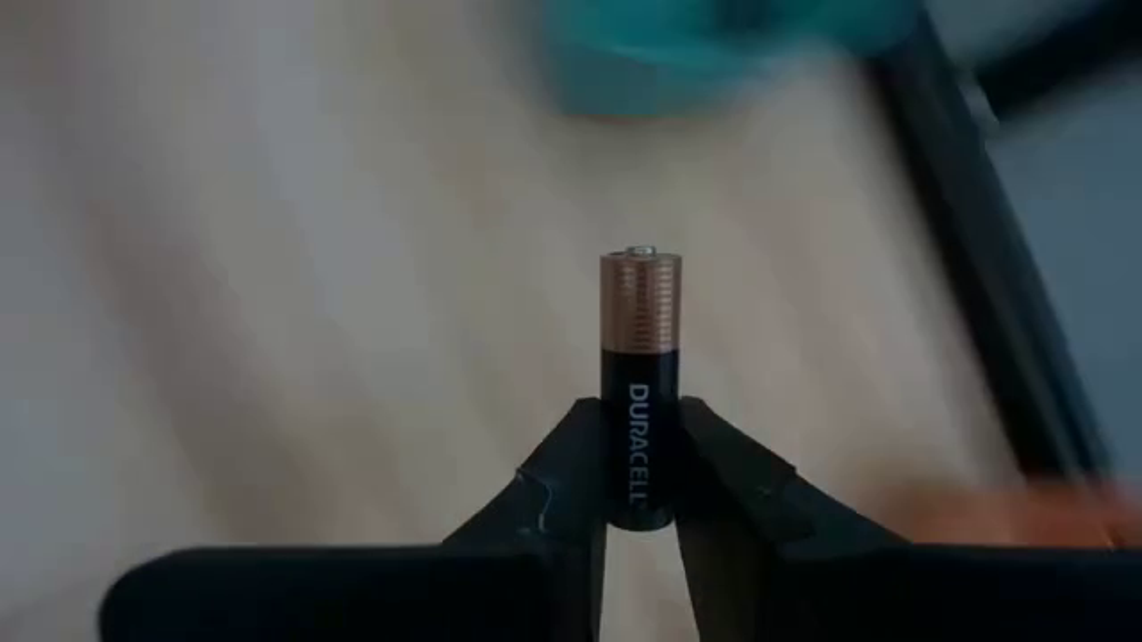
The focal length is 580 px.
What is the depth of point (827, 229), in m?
0.22
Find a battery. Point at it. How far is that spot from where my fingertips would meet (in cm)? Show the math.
Where the fingertips would meet: pixel (632, 423), depth ≈ 10.9 cm
Battery: pixel (639, 286), depth ≈ 9.4 cm
Forward = object depth - fingertip depth = 9.4 - 10.9 = -1.5 cm
Right of the fingertips ≈ 0.0 cm
Down from the fingertips ≈ -2.5 cm
Straight-line distance = √(forward² + right² + down²) = √((-1.5)² + 0.0² + (-2.5)²) = 2.9 cm
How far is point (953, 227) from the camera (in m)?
0.22
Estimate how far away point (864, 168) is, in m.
0.23
